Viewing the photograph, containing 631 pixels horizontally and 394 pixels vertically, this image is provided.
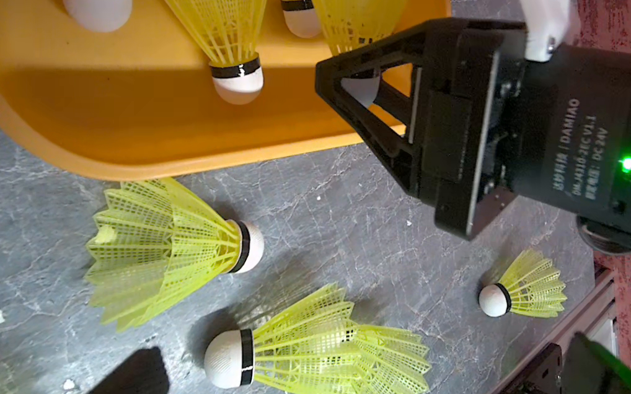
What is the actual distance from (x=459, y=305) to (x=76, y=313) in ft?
1.007

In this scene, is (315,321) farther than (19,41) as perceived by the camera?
Yes

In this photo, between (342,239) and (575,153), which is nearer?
(575,153)

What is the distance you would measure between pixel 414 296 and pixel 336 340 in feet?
0.397

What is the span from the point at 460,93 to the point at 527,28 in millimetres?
34

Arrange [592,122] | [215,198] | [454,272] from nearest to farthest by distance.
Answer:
[592,122] < [215,198] < [454,272]

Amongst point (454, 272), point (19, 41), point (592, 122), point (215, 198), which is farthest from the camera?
point (454, 272)

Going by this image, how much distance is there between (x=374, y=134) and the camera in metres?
0.179

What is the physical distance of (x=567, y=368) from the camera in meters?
0.095

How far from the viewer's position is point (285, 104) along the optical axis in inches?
10.43

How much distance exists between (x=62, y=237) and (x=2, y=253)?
0.83 inches

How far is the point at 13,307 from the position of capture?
0.205m

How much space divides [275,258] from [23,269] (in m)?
0.126

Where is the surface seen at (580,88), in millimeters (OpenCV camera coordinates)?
(86, -33, 123)

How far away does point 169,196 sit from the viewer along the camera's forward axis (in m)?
0.187

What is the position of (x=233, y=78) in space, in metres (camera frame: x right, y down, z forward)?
(-0.042, -0.059, 0.220)

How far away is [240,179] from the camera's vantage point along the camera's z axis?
259mm

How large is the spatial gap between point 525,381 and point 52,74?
493 millimetres

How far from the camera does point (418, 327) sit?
0.365m

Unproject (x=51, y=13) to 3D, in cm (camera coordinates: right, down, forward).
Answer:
(-11.7, -7.8, 19.3)

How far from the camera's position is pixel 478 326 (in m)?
0.417

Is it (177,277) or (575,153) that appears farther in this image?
(177,277)

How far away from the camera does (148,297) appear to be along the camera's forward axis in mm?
189
